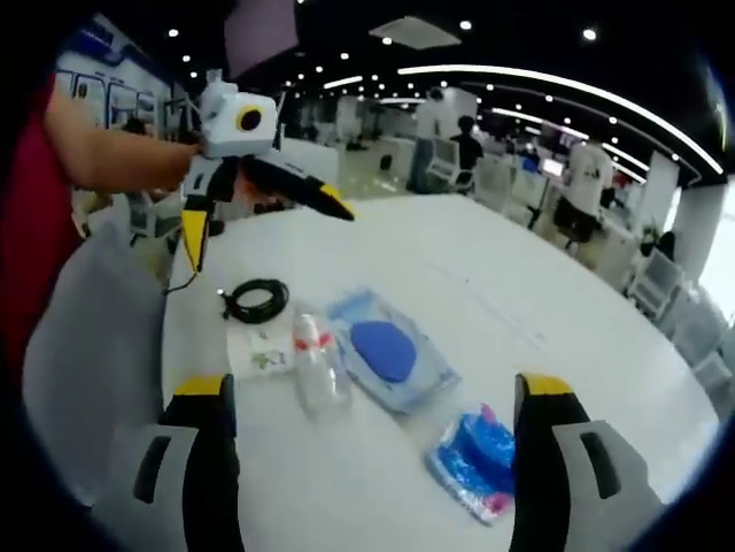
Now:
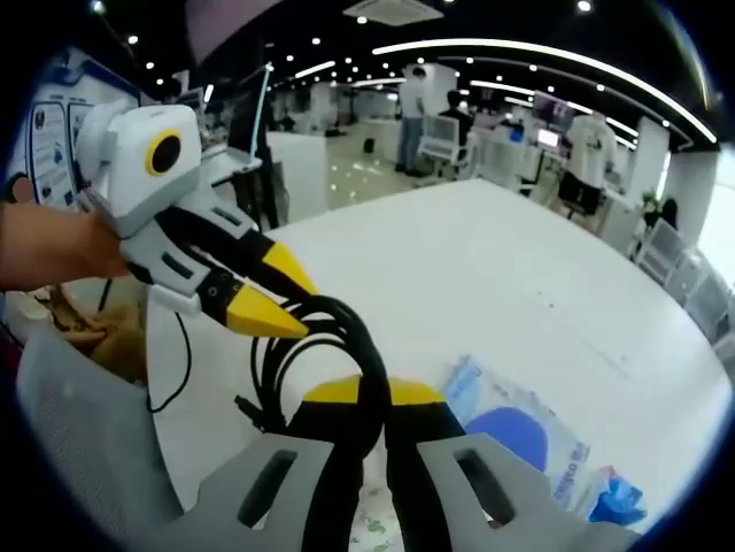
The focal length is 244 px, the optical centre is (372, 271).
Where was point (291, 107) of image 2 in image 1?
[317, 116]
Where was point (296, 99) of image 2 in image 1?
[323, 109]
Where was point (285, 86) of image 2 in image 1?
[313, 95]
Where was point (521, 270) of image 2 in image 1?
[451, 256]
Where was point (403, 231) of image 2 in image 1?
[366, 222]
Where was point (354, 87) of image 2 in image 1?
[381, 104]
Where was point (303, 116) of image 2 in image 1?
[327, 127]
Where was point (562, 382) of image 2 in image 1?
[450, 327]
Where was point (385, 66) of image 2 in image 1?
[410, 86]
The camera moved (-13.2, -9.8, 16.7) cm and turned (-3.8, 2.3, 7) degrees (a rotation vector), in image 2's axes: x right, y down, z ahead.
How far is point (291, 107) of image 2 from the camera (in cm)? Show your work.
In image 1: (317, 116)
Lens distortion: too large to triangulate
Depth ≈ 417.3 cm
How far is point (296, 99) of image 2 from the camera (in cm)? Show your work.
In image 1: (323, 109)
Lens distortion: too large to triangulate
Depth ≈ 412.3 cm
